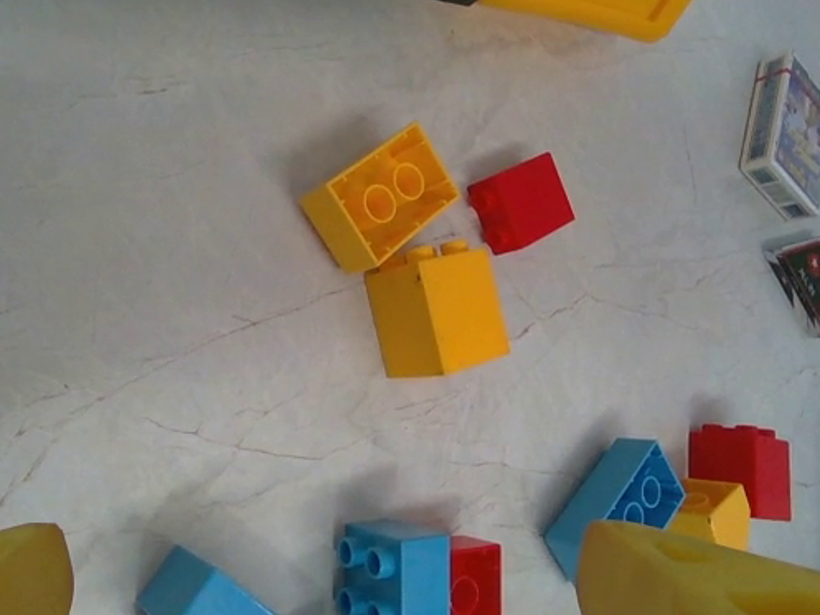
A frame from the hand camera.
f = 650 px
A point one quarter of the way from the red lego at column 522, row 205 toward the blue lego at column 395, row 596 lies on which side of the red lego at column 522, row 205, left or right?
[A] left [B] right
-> [A] left
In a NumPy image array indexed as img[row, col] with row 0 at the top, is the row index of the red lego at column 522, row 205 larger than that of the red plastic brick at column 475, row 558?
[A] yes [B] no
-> [B] no
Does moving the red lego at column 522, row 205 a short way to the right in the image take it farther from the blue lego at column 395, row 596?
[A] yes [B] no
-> [A] yes
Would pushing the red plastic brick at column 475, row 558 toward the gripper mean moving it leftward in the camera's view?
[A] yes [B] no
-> [A] yes
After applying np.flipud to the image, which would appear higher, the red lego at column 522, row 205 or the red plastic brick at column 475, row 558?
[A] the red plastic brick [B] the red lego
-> [A] the red plastic brick
